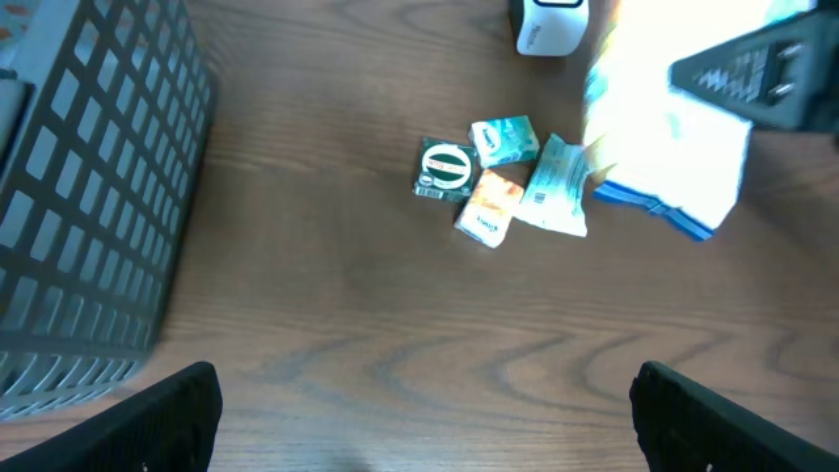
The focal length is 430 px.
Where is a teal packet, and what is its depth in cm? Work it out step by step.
Location: (502, 137)
Edge pixels: (475, 146), (536, 135)
Apparent size = √((536 - 475)² + (146 - 135)²) = 62 px
True size ≈ 7.4 cm
Depth = focal length × true size / apparent size = 430 × 7.4 / 62 = 51.3 cm
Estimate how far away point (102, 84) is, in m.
0.25
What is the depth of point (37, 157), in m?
0.20
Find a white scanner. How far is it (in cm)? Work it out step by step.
Location: (548, 21)
Edge pixels: (513, 28), (585, 28)
Apparent size = 585 - 513 = 72 px
True size ≈ 9.2 cm
Depth = focal length × true size / apparent size = 430 × 9.2 / 72 = 54.9 cm
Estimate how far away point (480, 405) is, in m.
0.42
